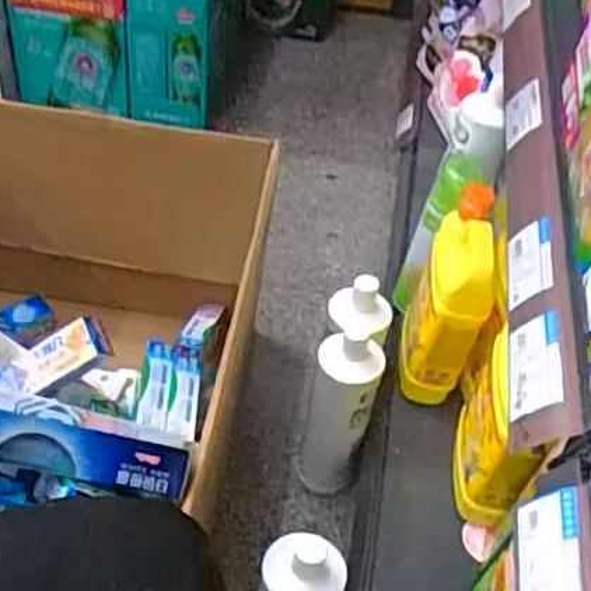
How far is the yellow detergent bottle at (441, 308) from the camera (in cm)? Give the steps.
Endpoints: (493, 189), (413, 403)
True span ≈ 26.9 cm
Span in the image = √((493 − 413)² + (403 − 189)²) = 228 px
Focal length ≈ 800 px
Distance from the camera = focal length × true span / span in the image = 800 × 26.9 / 228 = 94.4 cm
